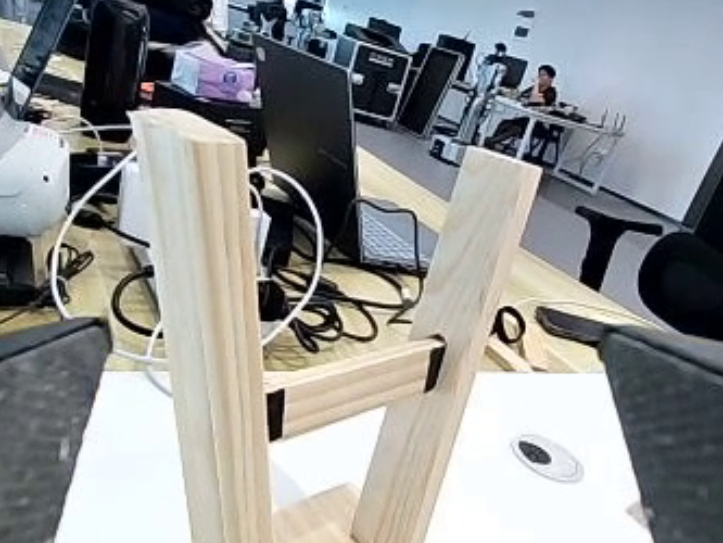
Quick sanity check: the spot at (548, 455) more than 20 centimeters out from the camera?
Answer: yes
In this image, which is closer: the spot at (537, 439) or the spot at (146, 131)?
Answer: the spot at (146, 131)
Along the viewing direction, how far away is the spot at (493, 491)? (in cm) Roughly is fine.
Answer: 46 centimeters
